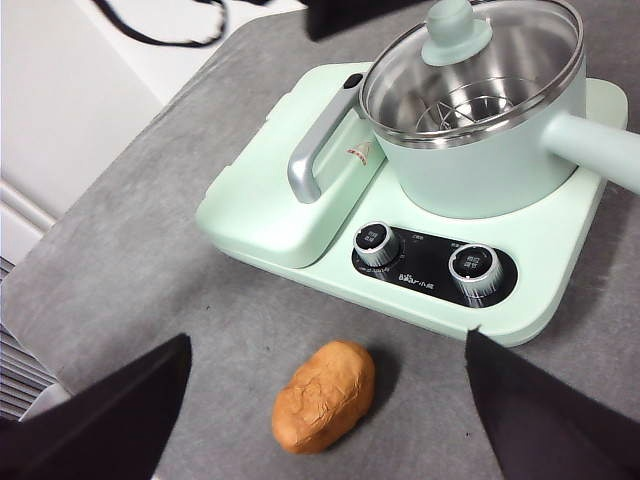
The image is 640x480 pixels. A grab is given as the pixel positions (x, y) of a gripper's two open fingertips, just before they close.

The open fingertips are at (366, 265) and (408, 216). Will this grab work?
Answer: No

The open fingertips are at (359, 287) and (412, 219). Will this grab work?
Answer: No

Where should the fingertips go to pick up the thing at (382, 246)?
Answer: [[354, 229], [409, 267]]

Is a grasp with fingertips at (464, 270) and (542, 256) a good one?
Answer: No

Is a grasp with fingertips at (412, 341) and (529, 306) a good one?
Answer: No

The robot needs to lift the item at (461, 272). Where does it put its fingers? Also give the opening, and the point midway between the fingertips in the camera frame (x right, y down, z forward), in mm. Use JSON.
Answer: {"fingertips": [[440, 285], [516, 261]], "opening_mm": 54, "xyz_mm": [106, 25, 319]}

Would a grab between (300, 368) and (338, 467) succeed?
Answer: Yes

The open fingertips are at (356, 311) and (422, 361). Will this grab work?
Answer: No

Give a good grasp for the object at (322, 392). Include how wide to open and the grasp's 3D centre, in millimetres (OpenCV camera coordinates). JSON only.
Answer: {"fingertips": [[272, 398], [337, 478]], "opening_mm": 90, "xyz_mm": [-20, 153, 353]}

